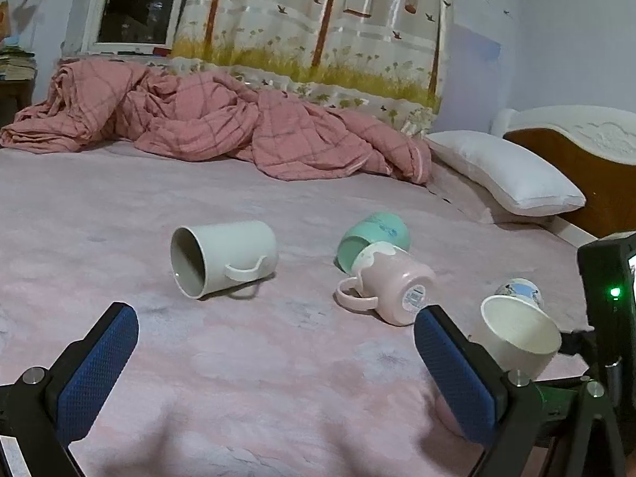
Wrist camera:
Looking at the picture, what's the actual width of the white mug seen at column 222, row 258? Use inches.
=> Around 2.9 in across.
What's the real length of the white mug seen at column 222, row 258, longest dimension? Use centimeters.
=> 12.7 cm end to end.
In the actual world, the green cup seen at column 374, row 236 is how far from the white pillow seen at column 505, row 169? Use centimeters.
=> My estimate is 71.1 cm.
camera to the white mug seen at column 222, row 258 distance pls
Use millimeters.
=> Maybe 330 mm.
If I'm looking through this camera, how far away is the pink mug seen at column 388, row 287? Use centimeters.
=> Estimated at 34.4 cm.
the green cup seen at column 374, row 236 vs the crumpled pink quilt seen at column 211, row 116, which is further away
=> My answer is the crumpled pink quilt.
